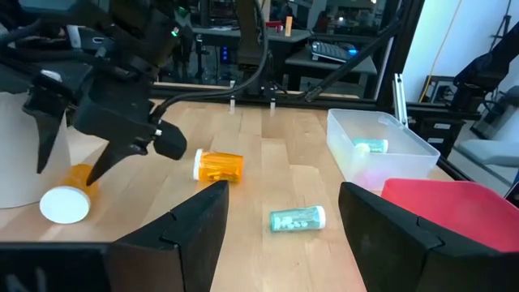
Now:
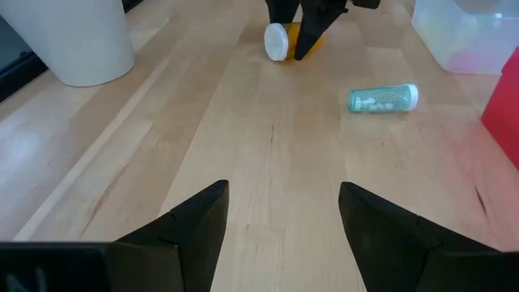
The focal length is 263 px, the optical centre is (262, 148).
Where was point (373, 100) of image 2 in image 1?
[290, 219]
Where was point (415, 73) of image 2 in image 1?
[327, 191]
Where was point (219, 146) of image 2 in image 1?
hidden
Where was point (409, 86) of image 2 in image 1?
[318, 208]
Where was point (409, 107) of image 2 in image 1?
[320, 226]
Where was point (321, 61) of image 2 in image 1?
[251, 179]
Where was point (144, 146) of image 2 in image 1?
hidden
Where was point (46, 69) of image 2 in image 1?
out of view
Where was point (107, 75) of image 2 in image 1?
[37, 196]
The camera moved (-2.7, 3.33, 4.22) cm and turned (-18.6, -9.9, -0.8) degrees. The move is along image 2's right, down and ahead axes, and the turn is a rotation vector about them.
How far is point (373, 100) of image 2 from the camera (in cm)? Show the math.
In image 1: (290, 219)
Lens distortion: small
Corrected for the turn = (290, 219) rotated by (18.6, 9.9, 0.8) degrees = (335, 133)
Parallax in x = 335 - 373 = -38 px
Pixels from centre = 335 - 262 = 73 px
Depth = (focal length * move right - pixels from centre * move ahead) / parallax = (263 * (-2.7) - 73 * 4.22) / (-38) = (-710.1 - 308.06) / (-38) = -1018.16 / (-38) = 26.8 cm
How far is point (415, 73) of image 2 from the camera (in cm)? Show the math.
In image 1: (327, 191)
Lens distortion: small
Corrected for the turn = (327, 191) rotated by (18.6, 9.9, 0.8) degrees = (378, 106)
Parallax in x = 378 - 415 = -37 px
Pixels from centre = 378 - 262 = 116 px
Depth = (focal length * move right - pixels from centre * move ahead) / parallax = (263 * (-2.7) - 116 * 4.22) / (-37) = (-710.1 - 489.52) / (-37) = -1199.62 / (-37) = 32.4 cm
